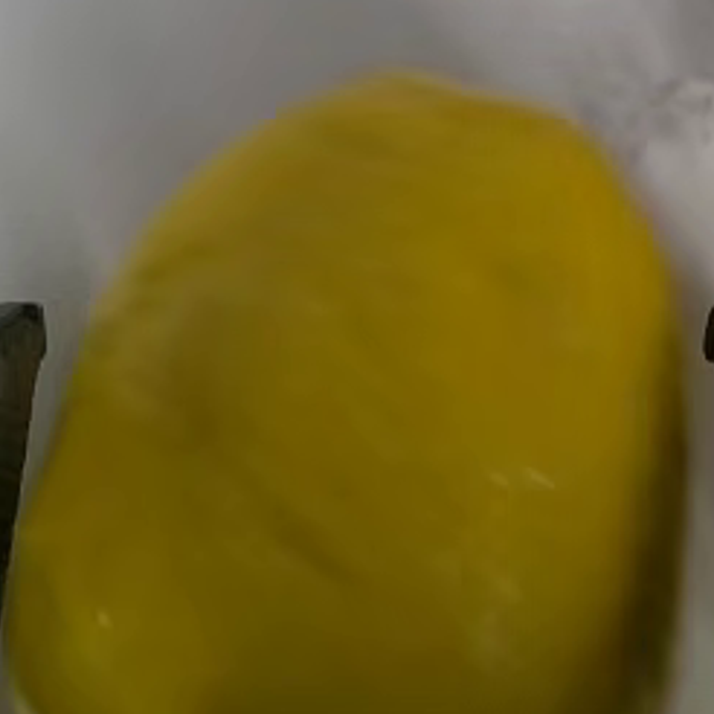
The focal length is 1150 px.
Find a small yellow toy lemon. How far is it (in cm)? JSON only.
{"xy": [367, 491], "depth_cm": 7.2}
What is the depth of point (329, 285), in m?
0.079
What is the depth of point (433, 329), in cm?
7.7
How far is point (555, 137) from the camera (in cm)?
9.6
